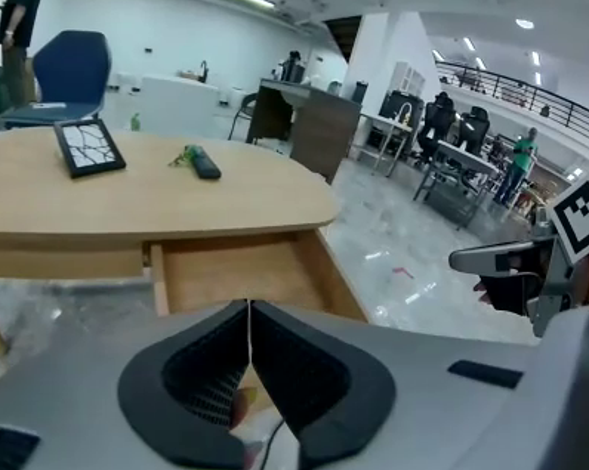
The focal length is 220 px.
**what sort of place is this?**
a big indoor office or lab space

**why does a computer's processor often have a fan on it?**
the fan helps carry heat away so the processor doesn't overheat.

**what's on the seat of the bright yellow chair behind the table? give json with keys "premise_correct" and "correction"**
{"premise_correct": false, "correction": "the chair behind the table is blue, not bright yellow"}

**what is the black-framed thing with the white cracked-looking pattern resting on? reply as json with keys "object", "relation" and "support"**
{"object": "black-framed item", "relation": "on", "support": "wooden table"}

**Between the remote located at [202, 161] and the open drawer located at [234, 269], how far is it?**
0.25 m

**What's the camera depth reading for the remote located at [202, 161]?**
0.44 m

